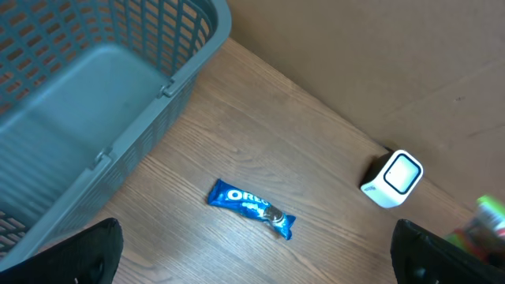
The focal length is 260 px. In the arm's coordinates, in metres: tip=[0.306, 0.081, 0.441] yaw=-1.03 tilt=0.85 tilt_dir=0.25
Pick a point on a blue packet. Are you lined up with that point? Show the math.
Blue packet: at (229, 197)
Where the gripper would land if lowered straight down: (179, 234)
Gap right in the image ≈ 0.089 m
Gap up in the image ≈ 0.072 m
Image right, in the arm's axes = (cos(yaw), sin(yaw)) = (cos(-1.03), sin(-1.03)) = (0.515, -0.857)
Image up, in the arm's axes = (-sin(yaw), cos(yaw)) = (0.857, 0.515)
Move = gap right · image right + gap up · image up = 0.089 · (0.515, -0.857) + 0.072 · (0.857, 0.515) = (0.108, -0.039) m
Target = tip + move = (0.306, 0.081) + (0.108, -0.039) = (0.414, 0.042) m
Distance to move = √(0.108² + (-0.039)²) = 0.115 m
Lined up (within 0.02 m)? 0.115 ≥ 0.02, so no
